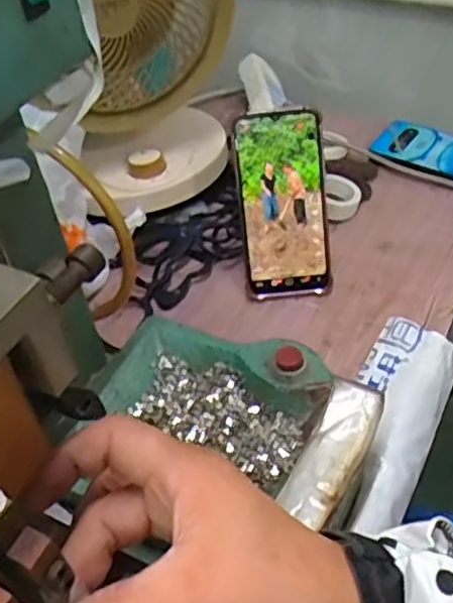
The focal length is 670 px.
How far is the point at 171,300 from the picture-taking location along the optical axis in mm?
632

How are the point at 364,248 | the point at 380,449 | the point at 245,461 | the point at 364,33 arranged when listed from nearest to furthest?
1. the point at 245,461
2. the point at 380,449
3. the point at 364,248
4. the point at 364,33

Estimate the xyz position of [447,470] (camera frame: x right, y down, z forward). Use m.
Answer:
(0.482, 0.369, 1.456)

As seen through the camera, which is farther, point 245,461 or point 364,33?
point 364,33

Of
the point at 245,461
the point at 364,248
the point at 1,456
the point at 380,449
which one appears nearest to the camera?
the point at 1,456

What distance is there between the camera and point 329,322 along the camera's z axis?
0.603 metres

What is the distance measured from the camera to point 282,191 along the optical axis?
59.1 centimetres

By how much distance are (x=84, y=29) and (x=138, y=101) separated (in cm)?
35.5

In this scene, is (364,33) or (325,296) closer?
(325,296)

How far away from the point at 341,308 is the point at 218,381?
6.86 inches

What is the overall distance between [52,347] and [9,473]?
4.2 cm

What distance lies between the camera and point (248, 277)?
2.040 feet

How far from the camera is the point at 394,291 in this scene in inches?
24.61

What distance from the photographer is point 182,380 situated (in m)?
0.493

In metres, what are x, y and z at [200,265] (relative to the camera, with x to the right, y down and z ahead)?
(-0.026, -0.035, 0.665)

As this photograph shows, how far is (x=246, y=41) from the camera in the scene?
42.71 inches

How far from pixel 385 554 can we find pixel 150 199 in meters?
0.498

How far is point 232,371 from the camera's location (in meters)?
0.487

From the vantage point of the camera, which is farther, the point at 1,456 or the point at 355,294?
the point at 355,294

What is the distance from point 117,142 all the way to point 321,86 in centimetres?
48.3

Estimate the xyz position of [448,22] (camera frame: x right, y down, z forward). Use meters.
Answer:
(0.296, -0.372, 0.880)

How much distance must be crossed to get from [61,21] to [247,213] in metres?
0.320

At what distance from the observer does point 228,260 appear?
66.2cm
